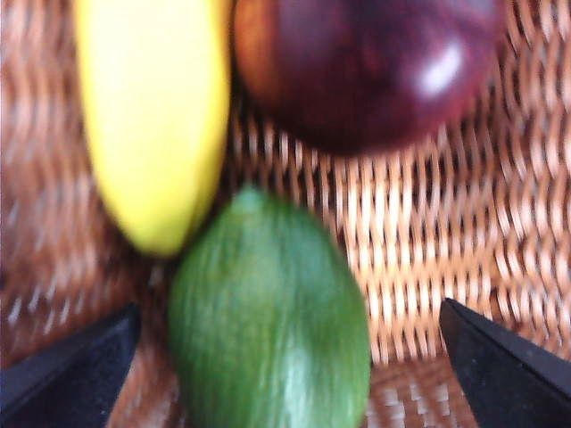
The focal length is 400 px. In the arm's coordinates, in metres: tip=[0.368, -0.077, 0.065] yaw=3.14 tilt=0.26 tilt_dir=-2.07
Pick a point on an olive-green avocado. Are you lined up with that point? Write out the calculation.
Olive-green avocado: pixel (268, 312)
Where the gripper would land: (295, 311)
Gap right in the image: about -0.009 m
Gap up in the image: about 0.009 m
Image right, in the arm's axes = (cos(yaw), sin(yaw)) = (cos(3.14), sin(3.14)) = (-1.000, 0.002)
Image up, in the arm's axes = (-sin(yaw), cos(yaw)) = (-0.002, -1.000)
Move = gap right * image right + gap up * image up = -0.009 * (-1.000, 0.002) + 0.009 * (-0.002, -1.000) = (0.009, -0.009) m
Goal = tip + move = (0.368, -0.077) + (0.009, -0.009) = (0.377, -0.086) m
Distance to move = sqrt(0.009^2 + (-0.009)^2) = 0.013 m
Lined up (within 0.02 m)? 0.013 < 0.02, so yes
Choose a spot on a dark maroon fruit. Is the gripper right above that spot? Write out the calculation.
Dark maroon fruit: pixel (366, 62)
Where the gripper would land: (295, 311)
Gap right in the image: about 0.014 m
Gap up in the image: about 0.067 m
Image right, in the arm's axes = (cos(yaw), sin(yaw)) = (cos(3.14), sin(3.14)) = (-1.000, 0.002)
Image up, in the arm's axes = (-sin(yaw), cos(yaw)) = (-0.002, -1.000)
Move = gap right * image right + gap up * image up = 0.014 * (-1.000, 0.002) + 0.067 * (-0.002, -1.000) = (-0.014, -0.067) m
Goal = tip + move = (0.368, -0.077) + (-0.014, -0.067) = (0.354, -0.144) m
Distance to move = sqrt((-0.014)^2 + (-0.067)^2) = 0.068 m
Lined up (within 0.02 m)? 0.068 >= 0.02, so no
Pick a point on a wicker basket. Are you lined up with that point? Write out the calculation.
Wicker basket: pixel (428, 232)
Where the gripper would land: (295, 311)
Gap right in the image: about 0.059 m
Gap up in the image: about 0.016 m
Image right, in the arm's axes = (cos(yaw), sin(yaw)) = (cos(3.14), sin(3.14)) = (-1.000, 0.002)
Image up, in the arm's axes = (-sin(yaw), cos(yaw)) = (-0.002, -1.000)
Move = gap right * image right + gap up * image up = 0.059 * (-1.000, 0.002) + 0.016 * (-0.002, -1.000) = (-0.059, -0.016) m
Goal = tip + move = (0.368, -0.077) + (-0.059, -0.016) = (0.309, -0.093) m
Distance to move = sqrt((-0.059)^2 + (-0.016)^2) = 0.061 m
Lined up (within 0.02 m)? 0.061 >= 0.02, so no
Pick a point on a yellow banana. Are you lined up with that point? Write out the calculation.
Yellow banana: pixel (153, 117)
Where the gripper would land: (295, 311)
Gap right in the image: about -0.036 m
Gap up in the image: about 0.057 m
Image right, in the arm's axes = (cos(yaw), sin(yaw)) = (cos(3.14), sin(3.14)) = (-1.000, 0.002)
Image up, in the arm's axes = (-sin(yaw), cos(yaw)) = (-0.002, -1.000)
Move = gap right * image right + gap up * image up = -0.036 * (-1.000, 0.002) + 0.057 * (-0.002, -1.000) = (0.036, -0.057) m
Goal = tip + move = (0.368, -0.077) + (0.036, -0.057) = (0.404, -0.134) m
Distance to move = sqrt(0.036^2 + (-0.057)^2) = 0.067 m
Lined up (within 0.02 m)? 0.067 >= 0.02, so no
